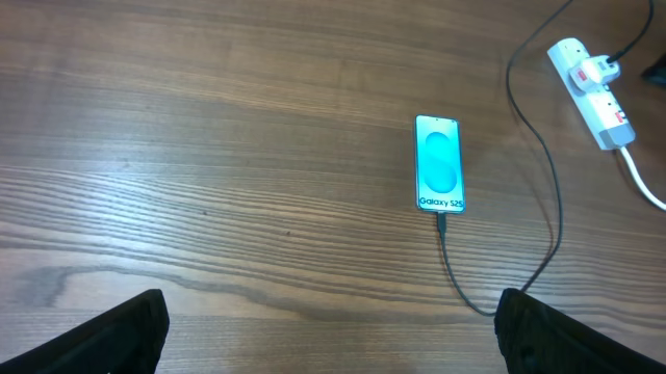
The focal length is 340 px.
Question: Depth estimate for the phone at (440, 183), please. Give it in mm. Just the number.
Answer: 479

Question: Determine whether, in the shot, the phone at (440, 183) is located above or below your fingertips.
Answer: above

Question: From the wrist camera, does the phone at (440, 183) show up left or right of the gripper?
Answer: right

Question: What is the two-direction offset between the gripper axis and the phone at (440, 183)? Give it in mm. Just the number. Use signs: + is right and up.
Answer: 152, -133

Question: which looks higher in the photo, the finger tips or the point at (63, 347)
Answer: the finger tips

